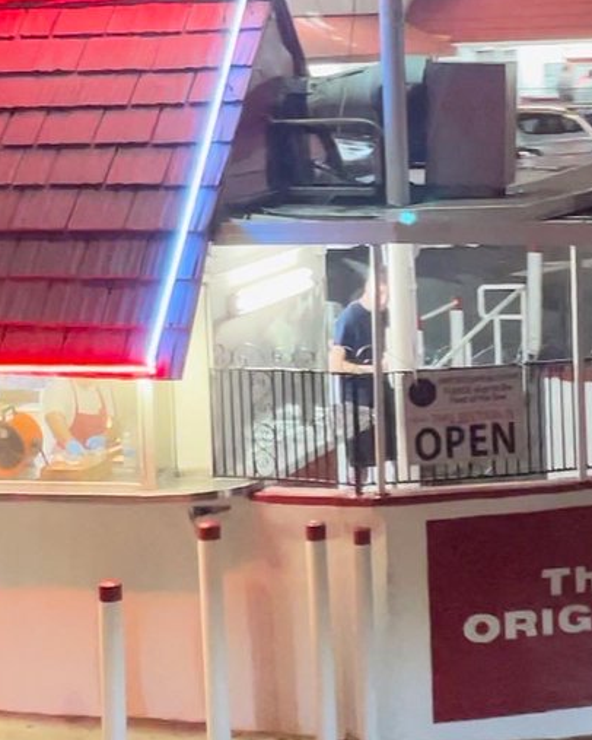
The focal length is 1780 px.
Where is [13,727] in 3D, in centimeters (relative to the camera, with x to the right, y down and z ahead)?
(-150, 190, 972)

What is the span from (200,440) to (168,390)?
337 mm

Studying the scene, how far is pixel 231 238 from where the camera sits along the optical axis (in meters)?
9.64

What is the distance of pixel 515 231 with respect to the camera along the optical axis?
9.24 m

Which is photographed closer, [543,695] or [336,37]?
[543,695]

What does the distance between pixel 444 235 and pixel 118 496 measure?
7.32ft

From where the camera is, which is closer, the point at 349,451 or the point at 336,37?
the point at 349,451

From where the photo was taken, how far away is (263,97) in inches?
425

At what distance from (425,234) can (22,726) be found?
3403 millimetres

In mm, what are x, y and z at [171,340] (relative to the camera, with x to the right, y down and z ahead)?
(-650, -155, 9322)

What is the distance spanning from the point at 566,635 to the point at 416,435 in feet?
4.31

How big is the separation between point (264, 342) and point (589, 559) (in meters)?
2.56

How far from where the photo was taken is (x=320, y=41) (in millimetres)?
28832

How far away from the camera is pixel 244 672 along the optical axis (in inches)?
377

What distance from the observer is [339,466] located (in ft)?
31.3

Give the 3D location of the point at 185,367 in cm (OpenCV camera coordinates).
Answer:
(-60, -2, 973)

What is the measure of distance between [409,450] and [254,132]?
234cm

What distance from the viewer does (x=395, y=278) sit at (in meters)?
10.4

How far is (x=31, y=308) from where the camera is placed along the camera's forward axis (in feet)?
32.0

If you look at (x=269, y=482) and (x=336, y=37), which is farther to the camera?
(x=336, y=37)

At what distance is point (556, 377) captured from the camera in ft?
35.2
